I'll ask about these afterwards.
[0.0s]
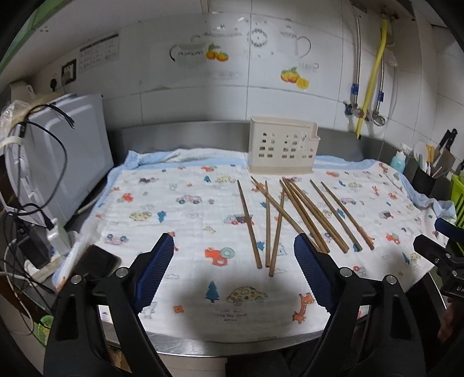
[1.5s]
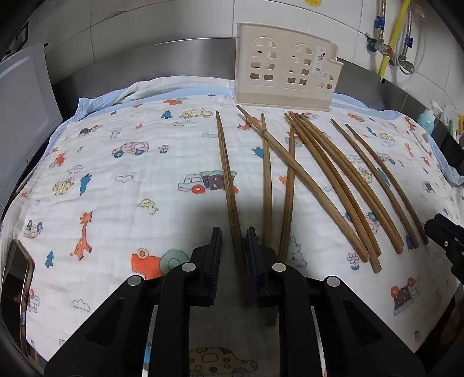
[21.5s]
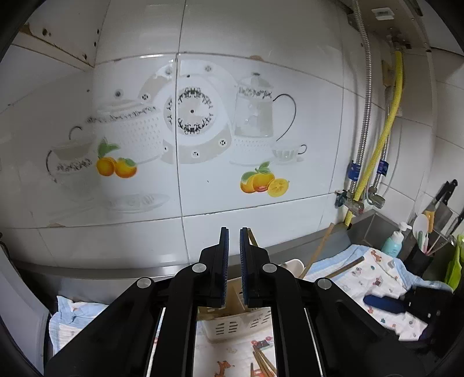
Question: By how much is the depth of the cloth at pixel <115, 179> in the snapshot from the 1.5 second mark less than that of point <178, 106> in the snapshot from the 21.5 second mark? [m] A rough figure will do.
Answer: 0.06 meters.

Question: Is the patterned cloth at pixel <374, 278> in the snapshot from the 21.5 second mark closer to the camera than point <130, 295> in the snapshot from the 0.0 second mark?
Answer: No.

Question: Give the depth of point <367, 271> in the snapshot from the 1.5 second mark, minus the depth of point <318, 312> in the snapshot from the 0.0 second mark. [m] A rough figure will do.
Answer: -0.07 meters.

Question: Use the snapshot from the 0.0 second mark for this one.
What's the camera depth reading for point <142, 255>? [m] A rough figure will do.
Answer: 0.08 meters.

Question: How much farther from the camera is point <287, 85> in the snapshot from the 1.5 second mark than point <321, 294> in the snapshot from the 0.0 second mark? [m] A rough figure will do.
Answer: 0.18 meters.

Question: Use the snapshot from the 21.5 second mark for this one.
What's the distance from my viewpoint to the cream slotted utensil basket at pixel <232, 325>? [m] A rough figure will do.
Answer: 0.22 meters.

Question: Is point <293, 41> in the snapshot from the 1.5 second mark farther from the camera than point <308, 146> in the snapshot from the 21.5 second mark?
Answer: No.

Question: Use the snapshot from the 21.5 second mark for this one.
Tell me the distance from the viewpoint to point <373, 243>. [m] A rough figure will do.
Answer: 0.50 meters.

